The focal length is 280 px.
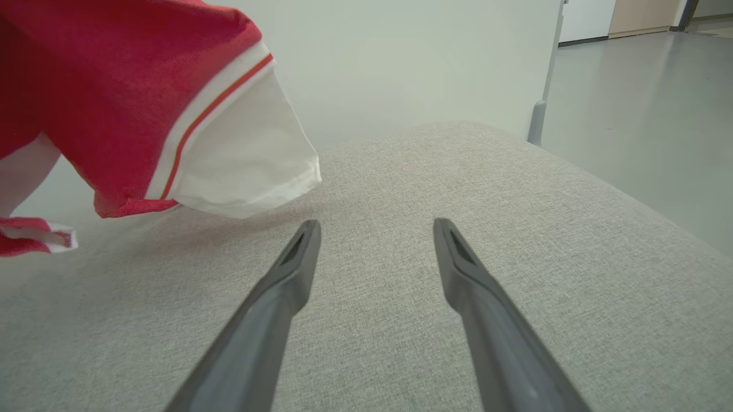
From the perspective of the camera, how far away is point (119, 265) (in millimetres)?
265

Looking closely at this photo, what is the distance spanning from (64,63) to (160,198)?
0.10 m

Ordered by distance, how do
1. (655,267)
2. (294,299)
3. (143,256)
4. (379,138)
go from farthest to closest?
(379,138)
(143,256)
(655,267)
(294,299)

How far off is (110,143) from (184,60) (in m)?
0.07

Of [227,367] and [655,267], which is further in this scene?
[655,267]

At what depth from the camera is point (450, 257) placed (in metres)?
0.09

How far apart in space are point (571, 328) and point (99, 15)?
12.72 inches

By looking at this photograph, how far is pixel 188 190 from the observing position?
217 millimetres

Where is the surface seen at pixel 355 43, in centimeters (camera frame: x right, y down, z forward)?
(-2.3, -37.4, 65.2)

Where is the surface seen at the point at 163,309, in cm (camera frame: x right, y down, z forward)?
(-15.8, 8.2, 21.7)

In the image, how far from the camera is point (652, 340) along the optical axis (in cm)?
16.2

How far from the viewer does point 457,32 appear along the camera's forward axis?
693 millimetres

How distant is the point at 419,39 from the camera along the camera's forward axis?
0.68 m

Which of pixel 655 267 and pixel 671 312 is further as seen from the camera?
pixel 655 267

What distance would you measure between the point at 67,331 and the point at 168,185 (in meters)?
0.15

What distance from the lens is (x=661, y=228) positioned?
230 mm

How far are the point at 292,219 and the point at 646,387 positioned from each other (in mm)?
281

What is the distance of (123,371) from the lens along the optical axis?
0.598 ft

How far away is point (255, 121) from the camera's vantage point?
21.4cm

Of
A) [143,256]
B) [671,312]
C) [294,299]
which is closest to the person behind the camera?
[294,299]

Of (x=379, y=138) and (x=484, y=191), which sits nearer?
(x=484, y=191)

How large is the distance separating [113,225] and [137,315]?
6.98 inches

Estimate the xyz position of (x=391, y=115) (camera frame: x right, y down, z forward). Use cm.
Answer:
(7.1, -24.1, 76.5)
